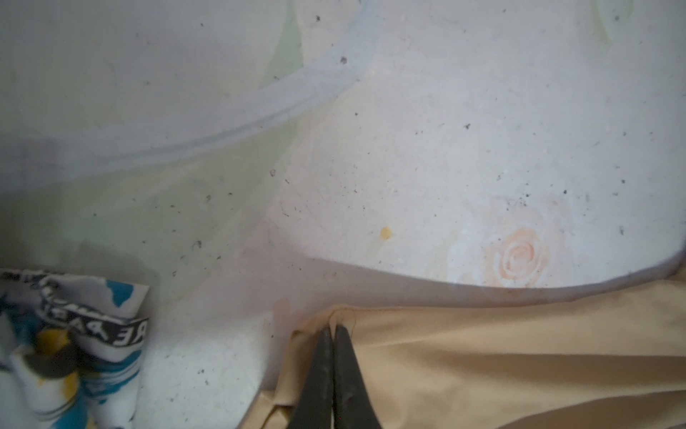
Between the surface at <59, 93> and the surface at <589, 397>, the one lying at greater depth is the surface at <589, 397>.
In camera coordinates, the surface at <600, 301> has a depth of 6.1 inches.
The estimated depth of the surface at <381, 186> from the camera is 4.7 inches.
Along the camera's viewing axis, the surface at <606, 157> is 6.1 inches out.
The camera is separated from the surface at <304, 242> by 4.4 inches.
